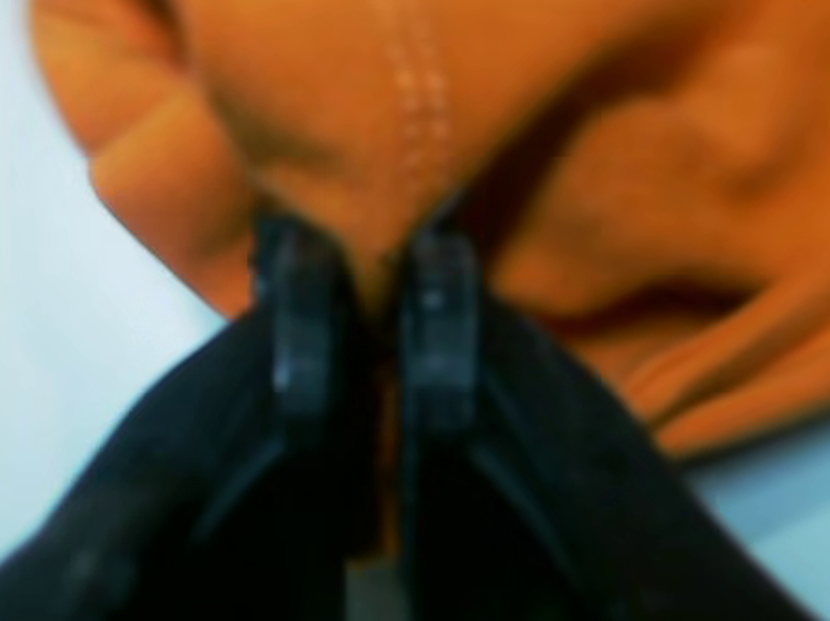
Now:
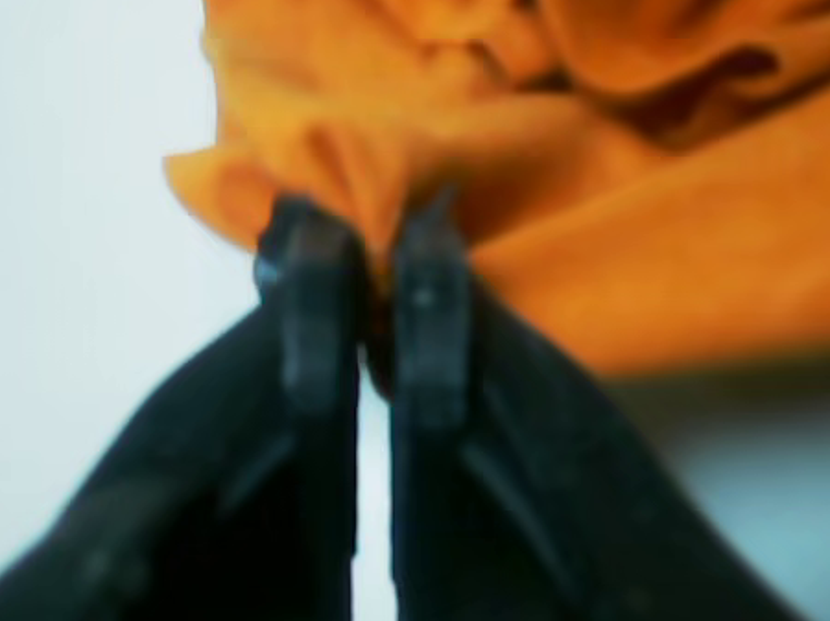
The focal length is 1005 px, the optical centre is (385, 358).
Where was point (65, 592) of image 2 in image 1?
on the gripper
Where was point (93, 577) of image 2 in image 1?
on the gripper
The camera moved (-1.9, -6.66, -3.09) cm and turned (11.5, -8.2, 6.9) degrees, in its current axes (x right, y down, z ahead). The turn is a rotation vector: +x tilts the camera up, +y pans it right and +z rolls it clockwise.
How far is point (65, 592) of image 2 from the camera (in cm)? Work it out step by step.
Same point in image 1: it moves with the camera, so can't triangulate
Depth ≈ 6.9 cm
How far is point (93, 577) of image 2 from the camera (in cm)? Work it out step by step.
Same point in image 1: it moves with the camera, so can't triangulate
Depth ≈ 6.9 cm
